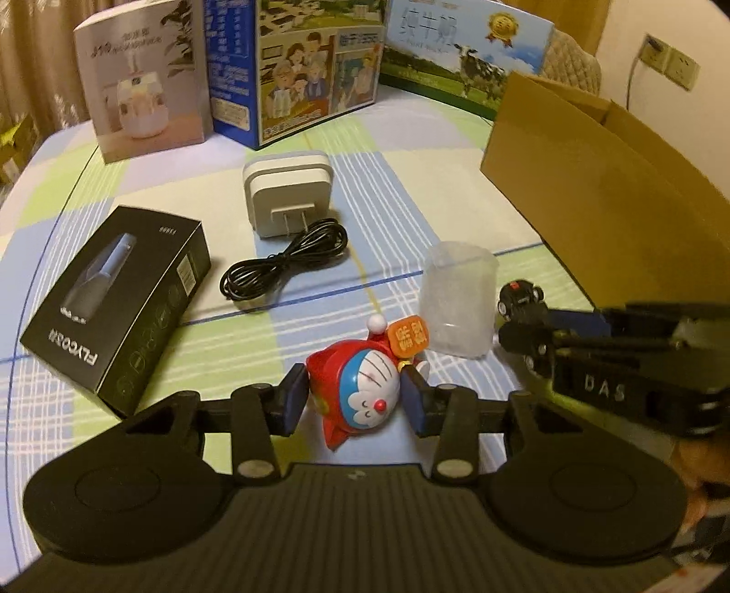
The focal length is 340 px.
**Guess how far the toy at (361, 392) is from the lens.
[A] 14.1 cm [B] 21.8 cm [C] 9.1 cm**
[A]

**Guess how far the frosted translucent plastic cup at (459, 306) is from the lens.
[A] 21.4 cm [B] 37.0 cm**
[A]

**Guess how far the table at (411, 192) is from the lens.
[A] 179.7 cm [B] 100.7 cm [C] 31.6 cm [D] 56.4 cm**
[C]

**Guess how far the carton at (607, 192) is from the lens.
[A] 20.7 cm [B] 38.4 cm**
[A]

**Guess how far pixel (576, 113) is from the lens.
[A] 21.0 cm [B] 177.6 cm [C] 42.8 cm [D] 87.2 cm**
[A]

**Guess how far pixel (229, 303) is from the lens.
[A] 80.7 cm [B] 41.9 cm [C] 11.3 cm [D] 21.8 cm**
[D]

